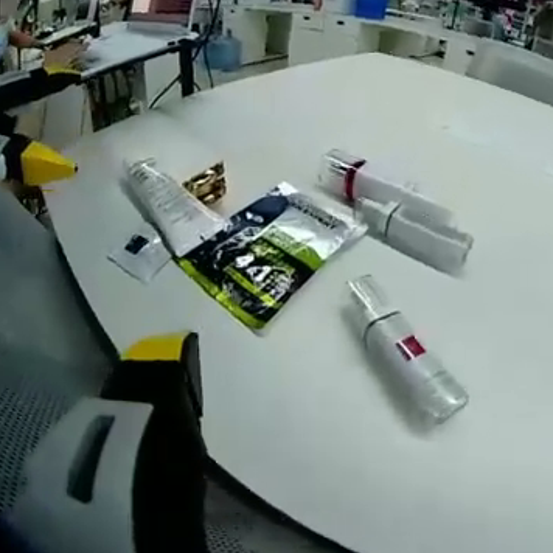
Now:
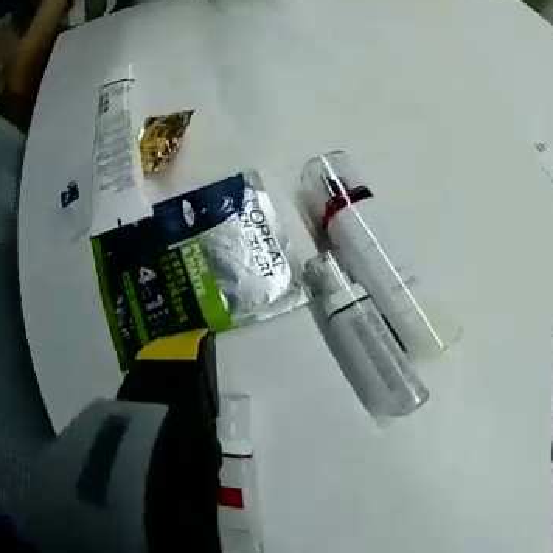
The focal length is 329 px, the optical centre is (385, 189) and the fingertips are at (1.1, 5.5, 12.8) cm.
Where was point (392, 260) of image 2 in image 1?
[400, 182]
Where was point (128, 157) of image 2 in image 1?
[187, 197]
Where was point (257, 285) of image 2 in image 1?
[329, 234]
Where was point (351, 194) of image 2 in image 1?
[356, 165]
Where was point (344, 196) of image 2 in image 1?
[353, 168]
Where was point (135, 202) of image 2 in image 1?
[209, 222]
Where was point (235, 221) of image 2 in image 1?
[291, 209]
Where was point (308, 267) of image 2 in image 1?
[354, 214]
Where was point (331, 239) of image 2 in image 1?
[358, 195]
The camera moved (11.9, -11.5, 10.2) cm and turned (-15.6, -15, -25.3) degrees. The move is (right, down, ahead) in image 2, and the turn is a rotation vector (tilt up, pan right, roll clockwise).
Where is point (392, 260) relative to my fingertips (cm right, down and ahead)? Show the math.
Same point in image 1: (400, 182)
Lens distortion: small
Without the rotation = (400, 182) rotated by (15.6, 15, 25.3) degrees = (512, 118)
Shift in y = 118 - 260 = -142 px
Pixels from centre = 118 - 189 = -71 px
Depth = (focal length * move down - pixels from centre * move ahead) / shift = (329 * (-11.5) - (-71) * 10.2) / (-142) = (-3783.5 - (-724.2)) / (-142) = -3059.3 / (-142) = 21.5 cm
Right of the camera = (x - centre x) * depth / focal length = (392 - 385) * 21.5 / 329 = 0.5 cm
Down from the camera = (y - centre y) * depth / focal length = (260 - 189) * 21.5 / 329 = 4.6 cm
Offset = (right, down, depth) - fingertips = (0.5, 4.6, 21.5) - (1.1, 5.5, 12.8) = (-0.6, -0.9, 8.7) cm
If I closed now, would that point be between the fingertips? no
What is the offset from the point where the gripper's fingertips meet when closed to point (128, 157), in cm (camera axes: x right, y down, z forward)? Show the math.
Same point in image 1: (187, 197)
Lens distortion: too large to triangulate
Depth by eye ~ 20.6 cm
Right of the camera ~ -21.0 cm
Down from the camera ~ -2.6 cm
Offset = (right, down, depth) - fingertips = (-21.0, -2.6, 20.6) - (1.1, 5.5, 12.8) = (-22.1, -8.1, 7.8) cm
If I closed now, would that point be between the fingertips? no
